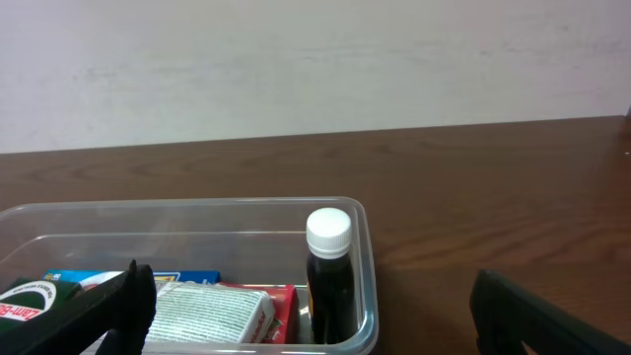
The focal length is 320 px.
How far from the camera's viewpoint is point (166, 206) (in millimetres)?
267

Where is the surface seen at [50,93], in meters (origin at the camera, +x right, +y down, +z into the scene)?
(-0.491, -0.156, 0.594)

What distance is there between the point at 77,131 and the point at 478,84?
30.15 inches

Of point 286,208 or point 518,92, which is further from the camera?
point 518,92

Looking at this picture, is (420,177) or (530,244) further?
(420,177)

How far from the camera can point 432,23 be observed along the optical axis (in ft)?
1.66

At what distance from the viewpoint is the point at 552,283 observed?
284mm

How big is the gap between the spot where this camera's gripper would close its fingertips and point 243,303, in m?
0.13

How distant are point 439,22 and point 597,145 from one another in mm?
317

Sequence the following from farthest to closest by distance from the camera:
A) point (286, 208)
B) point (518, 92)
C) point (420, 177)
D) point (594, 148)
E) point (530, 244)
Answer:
1. point (518, 92)
2. point (594, 148)
3. point (420, 177)
4. point (530, 244)
5. point (286, 208)

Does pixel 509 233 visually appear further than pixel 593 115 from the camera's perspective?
No

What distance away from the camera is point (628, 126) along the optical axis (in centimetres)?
54.7

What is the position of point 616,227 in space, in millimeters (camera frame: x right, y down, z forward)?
(325, 55, 339)

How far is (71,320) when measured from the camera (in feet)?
0.21

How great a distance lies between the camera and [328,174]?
47.5 cm

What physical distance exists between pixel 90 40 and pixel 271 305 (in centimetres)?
56.9

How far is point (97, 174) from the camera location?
20.59 inches

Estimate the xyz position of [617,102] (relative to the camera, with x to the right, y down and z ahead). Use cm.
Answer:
(54.9, -13.3, 57.1)

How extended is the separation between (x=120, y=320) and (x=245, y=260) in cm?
21.9

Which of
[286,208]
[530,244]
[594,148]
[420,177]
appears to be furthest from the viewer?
[594,148]

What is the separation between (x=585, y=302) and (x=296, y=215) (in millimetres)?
253

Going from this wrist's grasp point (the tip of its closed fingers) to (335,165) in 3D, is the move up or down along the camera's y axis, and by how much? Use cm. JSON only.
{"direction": "up", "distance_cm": 5.2}

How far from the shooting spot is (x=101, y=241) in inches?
11.34

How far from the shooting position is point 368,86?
55.3 cm

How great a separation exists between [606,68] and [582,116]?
0.09 metres

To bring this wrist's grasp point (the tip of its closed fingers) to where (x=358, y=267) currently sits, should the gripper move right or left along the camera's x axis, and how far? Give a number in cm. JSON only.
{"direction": "right", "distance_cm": 2.7}

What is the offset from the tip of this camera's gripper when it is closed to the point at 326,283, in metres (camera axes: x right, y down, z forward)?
(0.009, 0.033, 0.108)
